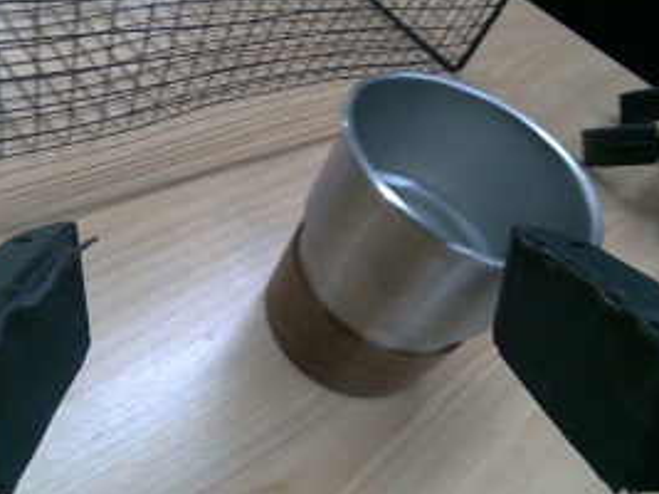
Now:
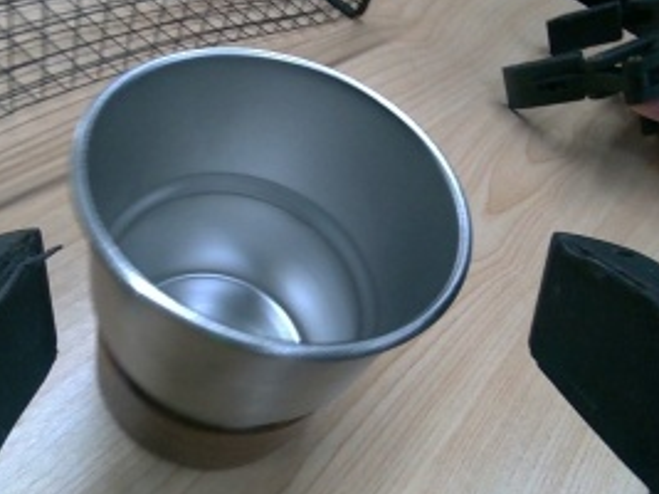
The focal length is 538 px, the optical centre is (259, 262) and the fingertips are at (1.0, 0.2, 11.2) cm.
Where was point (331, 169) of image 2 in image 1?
[479, 172]
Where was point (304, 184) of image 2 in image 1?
[452, 185]
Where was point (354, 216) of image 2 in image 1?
[489, 214]
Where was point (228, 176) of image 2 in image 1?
[394, 173]
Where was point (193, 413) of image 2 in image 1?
[362, 327]
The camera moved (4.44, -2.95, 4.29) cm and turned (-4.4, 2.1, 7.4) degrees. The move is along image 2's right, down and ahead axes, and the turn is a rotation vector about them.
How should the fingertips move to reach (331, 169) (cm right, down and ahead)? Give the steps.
Match in image 1: (479, 172)
Lens distortion: small
Corrected for the turn = (479, 172) rotated by (4.4, -2.1, -7.4) degrees = (444, 104)
Parallax in x = 444 - 331 = 113 px
Pixels from centre = 444 - 259 = 185 px
Depth = (focal length × move right - pixels from centre × move ahead) / parallax = (538 × 4.44 - 185 × 4.29) / 113 = (2388.72 - 793.65) / 113 = 1595.07 / 113 = 14.1 cm
Right of the camera = (x - centre x) × depth / focal length = (331 - 259) × 14.1 / 538 = 1.9 cm
Down from the camera = (y - centre y) × depth / focal length = (169 - 262) × 14.1 / 538 = -2.4 cm
From the fingertips = (right, down, depth) - fingertips = (1.9, -2.4, 14.1) - (1.0, 0.2, 11.2) = (0.9, -2.6, 2.9) cm
If I closed now, would that point be between the fingertips? no
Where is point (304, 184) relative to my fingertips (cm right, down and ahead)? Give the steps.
Match in image 1: (452, 185)
Lens distortion: small
Corrected for the turn = (452, 185) rotated by (4.4, -2.1, -7.4) degrees = (419, 120)
Parallax in x = 419 - 304 = 115 px
Pixels from centre = 419 - 259 = 160 px
Depth = (focal length × move right - pixels from centre × move ahead) / parallax = (538 × 4.44 - 160 × 4.29) / 115 = (2388.72 - 686.4) / 115 = 1702.32 / 115 = 14.8 cm
Right of the camera = (x - centre x) × depth / focal length = (304 - 259) × 14.8 / 538 = 1.2 cm
Down from the camera = (y - centre y) × depth / focal length = (184 - 262) × 14.8 / 538 = -2.1 cm
From the fingertips = (right, down, depth) - fingertips = (1.2, -2.1, 14.8) - (1.0, 0.2, 11.2) = (0.2, -2.3, 3.6) cm
If I closed now, would that point be between the fingertips? no
